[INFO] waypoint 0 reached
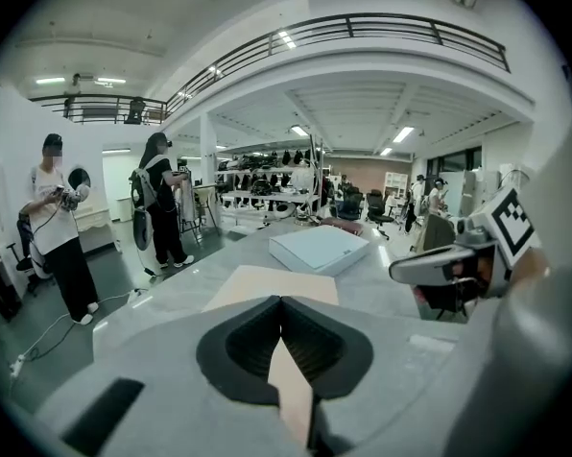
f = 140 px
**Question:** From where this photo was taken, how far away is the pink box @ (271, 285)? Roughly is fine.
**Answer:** Somewhere near 0.3 m.

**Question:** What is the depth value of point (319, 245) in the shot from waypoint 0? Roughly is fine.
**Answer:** 0.5 m, roughly.

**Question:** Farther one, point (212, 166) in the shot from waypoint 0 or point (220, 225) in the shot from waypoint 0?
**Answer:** Point (220, 225) in the shot from waypoint 0, by depth.

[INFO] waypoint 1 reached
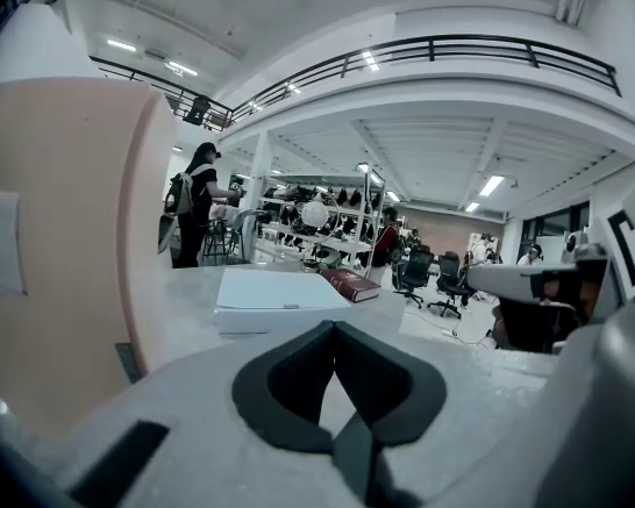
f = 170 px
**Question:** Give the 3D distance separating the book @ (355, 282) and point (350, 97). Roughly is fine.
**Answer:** 2.2 m

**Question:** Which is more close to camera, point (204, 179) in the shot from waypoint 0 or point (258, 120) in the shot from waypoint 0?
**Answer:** It looks like point (204, 179) in the shot from waypoint 0 is nearer.

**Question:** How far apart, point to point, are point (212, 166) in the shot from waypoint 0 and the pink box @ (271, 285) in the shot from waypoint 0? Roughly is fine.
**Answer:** Close to 2.9 m.

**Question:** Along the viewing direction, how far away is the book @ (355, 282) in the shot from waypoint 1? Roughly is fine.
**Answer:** About 0.7 m from the camera.

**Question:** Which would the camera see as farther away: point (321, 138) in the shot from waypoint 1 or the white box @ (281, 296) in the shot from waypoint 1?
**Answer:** My answer is point (321, 138) in the shot from waypoint 1.

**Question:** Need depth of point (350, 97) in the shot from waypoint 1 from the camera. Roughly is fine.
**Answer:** It's 1.6 m away.

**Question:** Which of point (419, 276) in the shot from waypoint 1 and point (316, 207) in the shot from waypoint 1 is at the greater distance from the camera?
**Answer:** Point (419, 276) in the shot from waypoint 1 lies farther out.

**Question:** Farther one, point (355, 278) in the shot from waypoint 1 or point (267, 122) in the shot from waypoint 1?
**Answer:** That would be point (267, 122) in the shot from waypoint 1.

